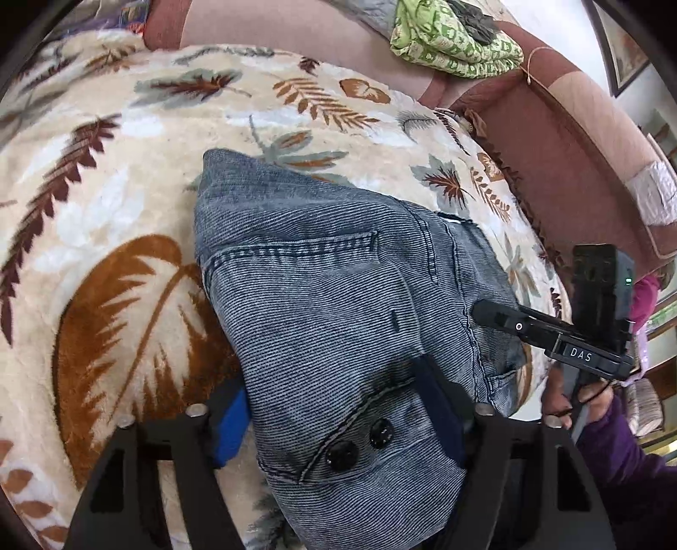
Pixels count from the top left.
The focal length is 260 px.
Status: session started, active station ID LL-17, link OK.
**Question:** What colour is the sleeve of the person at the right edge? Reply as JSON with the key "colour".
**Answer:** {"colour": "purple"}

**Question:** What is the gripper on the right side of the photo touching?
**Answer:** It is touching the folded blue-grey denim garment.

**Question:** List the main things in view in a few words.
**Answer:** Denim garment, leaf-patterned blanket, sofa, green patterned cloth, grippers, hand

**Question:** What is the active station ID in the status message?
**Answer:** The active station ID is LL-17.

**Question:** Tell me the distance between the camera and the pants at 320,288. Measure in cm. A rough figure will do.
**Answer:** 12 cm

**Question:** Tell me the distance from the viewpoint to pixel 340,286. Measure in cm. A rough figure will do.
**Answer:** 12 cm

